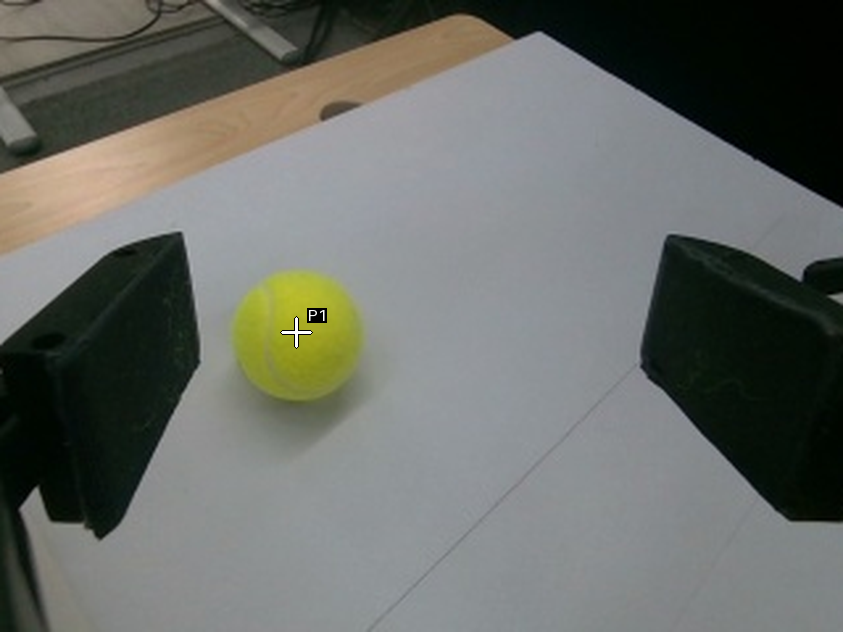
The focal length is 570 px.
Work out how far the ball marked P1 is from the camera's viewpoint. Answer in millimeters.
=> It's roughly 266 mm from the lens.
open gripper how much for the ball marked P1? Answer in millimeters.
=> About 63 mm.
